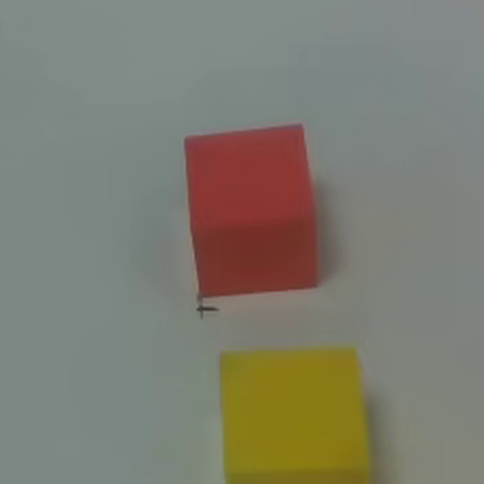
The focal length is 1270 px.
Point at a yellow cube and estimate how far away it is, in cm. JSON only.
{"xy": [294, 436], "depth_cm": 35.6}
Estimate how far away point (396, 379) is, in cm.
40.1
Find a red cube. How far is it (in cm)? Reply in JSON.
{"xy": [252, 208], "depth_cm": 40.7}
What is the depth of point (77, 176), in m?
0.481
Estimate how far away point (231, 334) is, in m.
0.423
